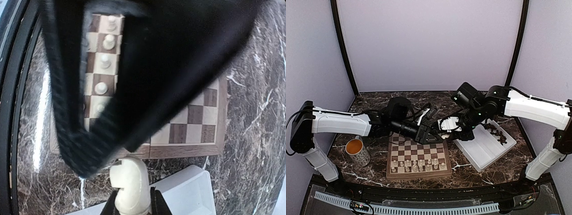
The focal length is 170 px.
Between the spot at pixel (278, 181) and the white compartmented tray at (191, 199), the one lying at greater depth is the spot at pixel (278, 181).
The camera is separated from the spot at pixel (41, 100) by nine inches.
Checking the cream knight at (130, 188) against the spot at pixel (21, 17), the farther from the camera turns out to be the spot at pixel (21, 17).
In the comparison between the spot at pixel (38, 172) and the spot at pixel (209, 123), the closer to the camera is the spot at pixel (38, 172).
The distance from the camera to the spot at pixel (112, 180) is three inches.
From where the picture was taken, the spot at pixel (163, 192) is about nine inches away.
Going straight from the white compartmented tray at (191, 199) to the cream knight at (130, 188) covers eleven inches.
